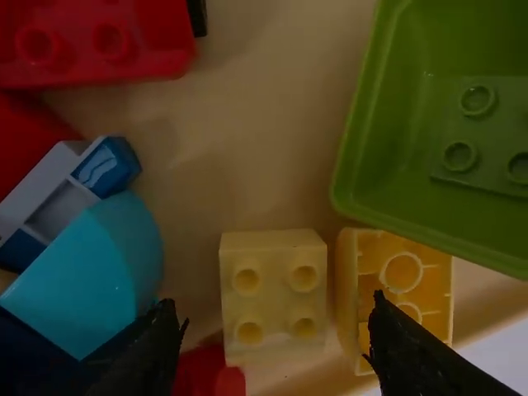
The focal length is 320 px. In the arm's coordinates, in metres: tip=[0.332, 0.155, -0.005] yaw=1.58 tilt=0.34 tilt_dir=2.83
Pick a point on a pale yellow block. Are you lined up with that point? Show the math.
Pale yellow block: pixel (272, 270)
Spot straight below the gripper: (270, 309)
Offset right in the image ≈ 0.001 m
Offset up in the image ≈ 0.013 m
Image right, in the arm's axes = (cos(yaw), sin(yaw)) = (cos(1.58), sin(1.58)) = (-0.009, 1.000)
Image up, in the arm's axes = (-sin(yaw), cos(yaw)) = (-1.000, -0.009)
Move = offset right × image right + offset up × image up = 0.001 × (-0.009, 1.000) + 0.013 × (-1.000, -0.009) = (-0.013, 0.001) m
Target = tip + move = (0.332, 0.155) + (-0.013, 0.001) = (0.319, 0.156) m
Distance to move = √((-0.013)² + 0.001²) = 0.013 m
Lined up (within 0.02 m)? 0.013 < 0.02, so yes
